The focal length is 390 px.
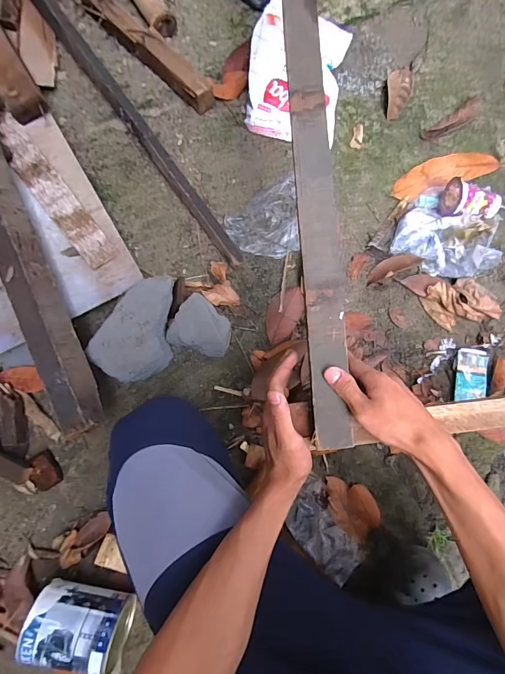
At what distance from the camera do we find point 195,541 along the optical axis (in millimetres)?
420

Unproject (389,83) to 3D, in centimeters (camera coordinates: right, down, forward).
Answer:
(28.3, -51.2, 82.0)

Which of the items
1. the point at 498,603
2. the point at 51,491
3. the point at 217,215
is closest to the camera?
the point at 498,603

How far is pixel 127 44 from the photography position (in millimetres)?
847

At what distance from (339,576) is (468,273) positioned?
0.579 meters

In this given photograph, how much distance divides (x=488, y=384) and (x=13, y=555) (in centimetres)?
89.0

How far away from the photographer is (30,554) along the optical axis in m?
0.648

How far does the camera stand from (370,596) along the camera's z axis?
0.615 metres

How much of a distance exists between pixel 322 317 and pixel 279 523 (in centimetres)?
23.0

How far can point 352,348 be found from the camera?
68.7cm

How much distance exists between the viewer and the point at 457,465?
338 mm

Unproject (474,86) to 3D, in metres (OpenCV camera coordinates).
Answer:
(0.458, -0.510, 0.808)

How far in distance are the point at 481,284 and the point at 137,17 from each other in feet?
2.892

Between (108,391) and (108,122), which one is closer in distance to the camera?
(108,391)

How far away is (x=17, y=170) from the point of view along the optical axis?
718mm

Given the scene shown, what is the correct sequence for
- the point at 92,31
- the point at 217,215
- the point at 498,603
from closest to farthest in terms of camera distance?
1. the point at 498,603
2. the point at 217,215
3. the point at 92,31

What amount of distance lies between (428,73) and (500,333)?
0.558m

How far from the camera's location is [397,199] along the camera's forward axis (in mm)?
764

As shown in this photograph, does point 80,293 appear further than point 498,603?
Yes

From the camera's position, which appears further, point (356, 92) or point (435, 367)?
point (356, 92)

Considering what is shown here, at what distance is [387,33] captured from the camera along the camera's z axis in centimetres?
85.7

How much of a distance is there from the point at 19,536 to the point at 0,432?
179mm

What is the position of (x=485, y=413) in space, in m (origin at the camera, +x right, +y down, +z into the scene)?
(0.285, 0.094, 0.441)
